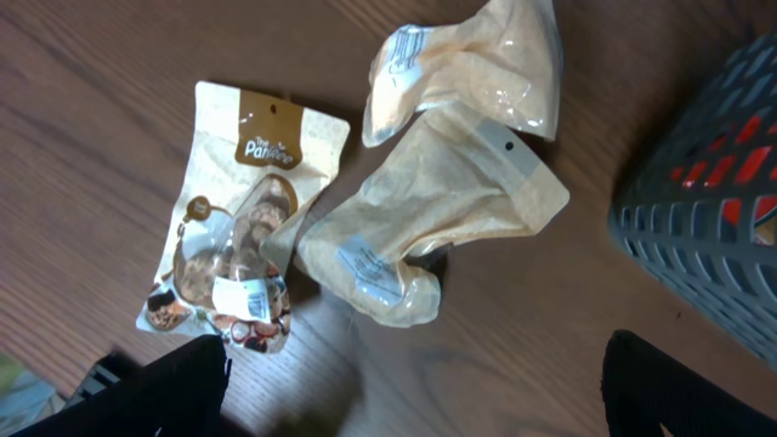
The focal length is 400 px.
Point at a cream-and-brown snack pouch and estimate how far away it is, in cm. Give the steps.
Pixel: (481, 62)
Endpoints: (369, 76), (561, 68)
Size in pixels = sqrt((561 - 369)**2 + (76 - 68)**2) = 192 px
Real size ~ 16.4 cm
Depth = focal length * real size / size in pixels = 400 * 16.4 / 192 = 34.2 cm
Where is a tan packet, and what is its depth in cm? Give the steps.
Pixel: (463, 187)
Endpoints: (352, 302), (516, 137)
Size in pixels = sqrt((516 - 352)**2 + (302 - 137)**2) = 233 px
Real size ~ 20.2 cm
Depth = focal length * real size / size in pixels = 400 * 20.2 / 233 = 34.7 cm
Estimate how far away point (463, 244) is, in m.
0.375
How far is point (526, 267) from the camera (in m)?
0.377
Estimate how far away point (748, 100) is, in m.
0.253
